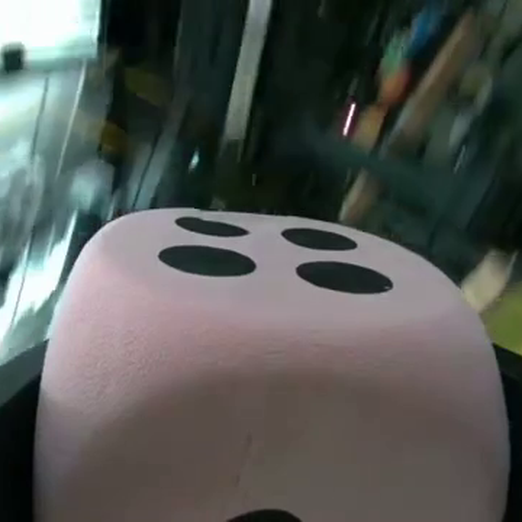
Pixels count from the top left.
Q: Hey, is the pink die at (273,382) within 30 mm of your fingertips right now?
A: no
